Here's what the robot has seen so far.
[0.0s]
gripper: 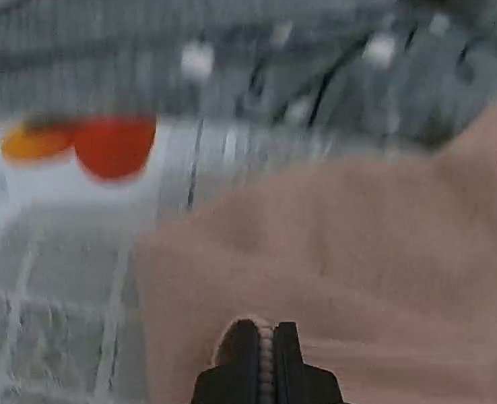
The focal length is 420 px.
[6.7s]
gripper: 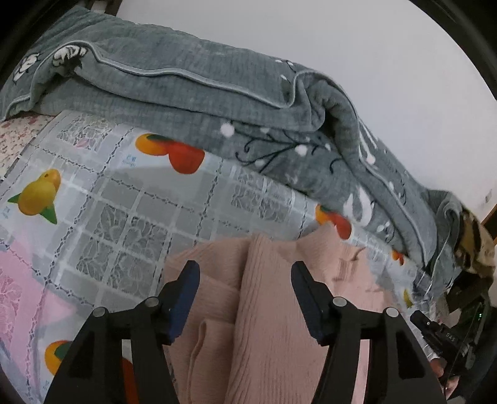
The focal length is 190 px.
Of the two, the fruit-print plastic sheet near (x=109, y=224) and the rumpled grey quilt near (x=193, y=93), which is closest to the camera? fruit-print plastic sheet
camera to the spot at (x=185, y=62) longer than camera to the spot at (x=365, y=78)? No.
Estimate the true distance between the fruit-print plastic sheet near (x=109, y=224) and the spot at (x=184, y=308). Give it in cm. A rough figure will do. 12
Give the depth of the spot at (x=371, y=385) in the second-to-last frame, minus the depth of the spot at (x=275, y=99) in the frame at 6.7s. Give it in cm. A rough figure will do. -11
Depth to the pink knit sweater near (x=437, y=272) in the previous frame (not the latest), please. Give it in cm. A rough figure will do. 17
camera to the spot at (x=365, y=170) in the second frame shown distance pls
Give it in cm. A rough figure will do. 30
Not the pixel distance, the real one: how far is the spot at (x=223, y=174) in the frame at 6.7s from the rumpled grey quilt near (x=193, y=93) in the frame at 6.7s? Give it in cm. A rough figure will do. 12
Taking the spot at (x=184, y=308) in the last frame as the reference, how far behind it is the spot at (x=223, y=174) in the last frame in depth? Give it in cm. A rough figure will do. 13
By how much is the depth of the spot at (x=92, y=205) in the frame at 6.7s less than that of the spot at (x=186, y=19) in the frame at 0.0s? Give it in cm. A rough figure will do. 9
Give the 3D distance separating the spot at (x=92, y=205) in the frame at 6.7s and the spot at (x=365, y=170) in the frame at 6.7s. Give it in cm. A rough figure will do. 41
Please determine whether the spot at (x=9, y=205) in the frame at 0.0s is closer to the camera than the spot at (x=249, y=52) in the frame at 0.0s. Yes.
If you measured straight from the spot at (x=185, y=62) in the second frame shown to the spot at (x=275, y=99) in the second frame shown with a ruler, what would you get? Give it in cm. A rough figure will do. 15
